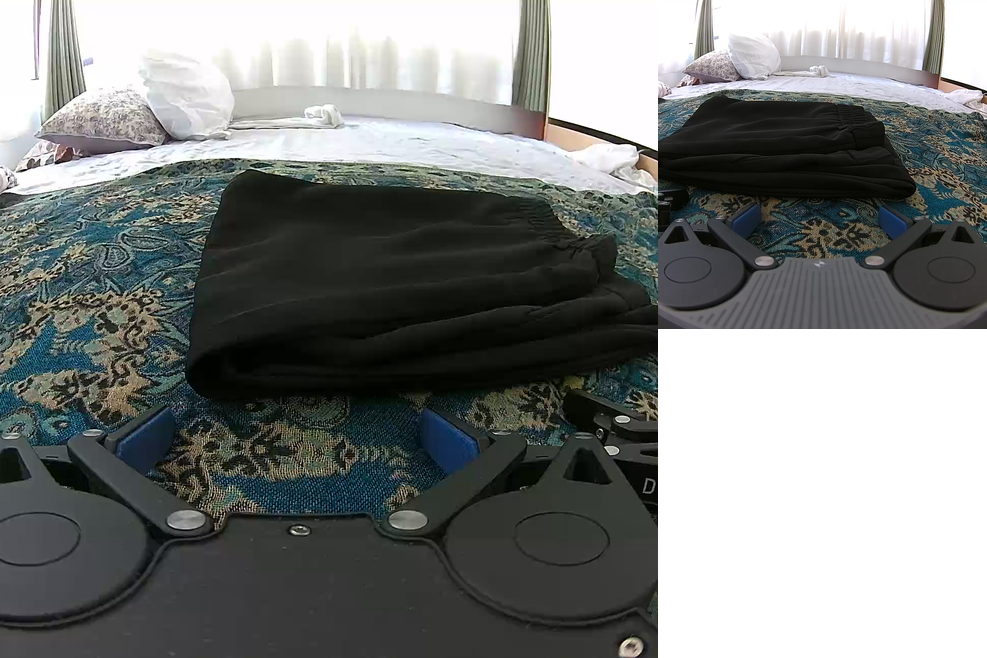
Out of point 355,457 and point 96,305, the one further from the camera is point 96,305.
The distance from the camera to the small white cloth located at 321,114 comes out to 1108 millimeters.
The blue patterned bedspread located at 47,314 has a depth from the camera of 202 millimeters.
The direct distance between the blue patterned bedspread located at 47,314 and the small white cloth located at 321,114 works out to 1156 millimeters.
